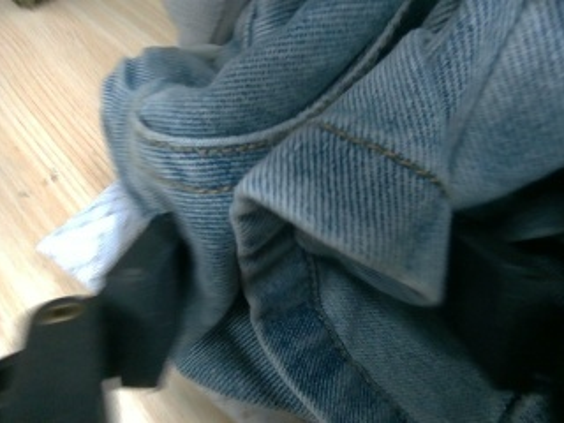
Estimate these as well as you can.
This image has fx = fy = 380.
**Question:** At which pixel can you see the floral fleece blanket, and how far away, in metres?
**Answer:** This photo doesn't show any floral fleece blanket.

**Question:** From the viewpoint of this shot, is point x=67, y=27 under 0.074 metres away? (yes/no)
**Answer:** no

**Question:** Please tell me the depth of point x=552, y=325 as seen from the camera. Report lengths in metres. Tell me briefly.
**Answer:** Roughly 0.065 metres.

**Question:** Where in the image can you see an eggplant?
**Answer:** This photo doesn't show any eggplant.

**Question:** Locate the jeans with one point.
**Answer:** x=360, y=177

